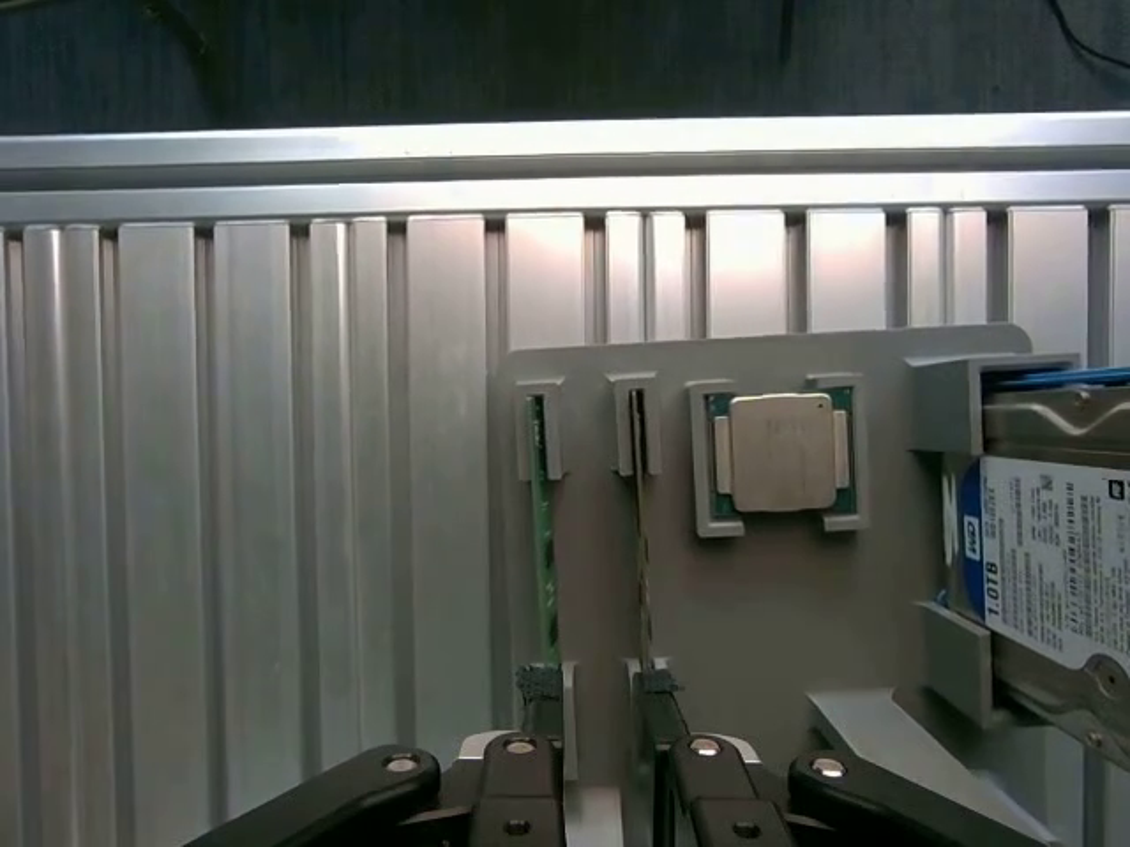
Q: Suppose the hard drive at (1062, 547) is pushed on its right side, camera view. Does it slide toward the ram at (640, 565)?
A: Yes.
Q: If you cut out the hard drive at (1062, 547) and the silver chip at (784, 450) and pasted them in a row keeping their left-to-right order, which would be leftmost, the hard drive at (1062, 547) or the silver chip at (784, 450)?
A: The silver chip.
